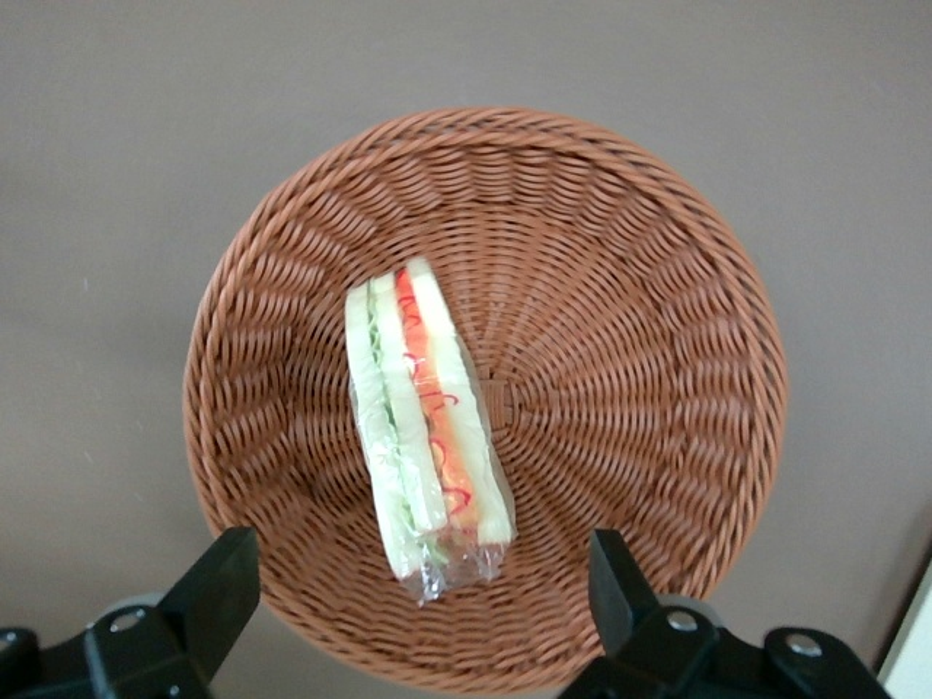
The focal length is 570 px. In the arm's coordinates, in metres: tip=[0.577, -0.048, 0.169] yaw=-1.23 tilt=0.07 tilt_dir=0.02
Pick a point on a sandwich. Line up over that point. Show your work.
Sandwich: pixel (423, 428)
Where the gripper would land: (436, 466)
Offset right in the picture ≈ -0.005 m
Offset up in the picture ≈ 0.015 m
Picture right, in the arm's axes = (cos(yaw), sin(yaw)) = (cos(-1.23), sin(-1.23)) = (0.334, -0.942)
Picture up, in the arm's axes = (-sin(yaw), cos(yaw)) = (0.942, 0.334)
Move = offset right × picture right + offset up × picture up = -0.005 × (0.334, -0.942) + 0.015 × (0.942, 0.334) = (0.012, 0.010) m
Goal = tip + move = (0.577, -0.048) + (0.012, 0.010) = (0.589, -0.038) m
Length of the move = √(0.012² + 0.010²) = 0.016 m
Lined up before the move (within 0.02 m)? 0.016 < 0.02, so yes
